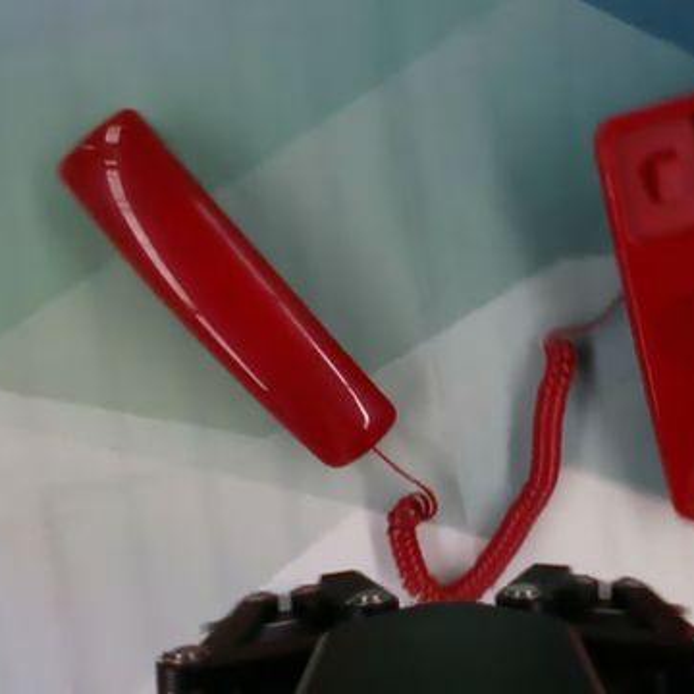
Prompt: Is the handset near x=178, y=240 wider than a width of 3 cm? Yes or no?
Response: Yes

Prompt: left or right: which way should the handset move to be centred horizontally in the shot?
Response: Right

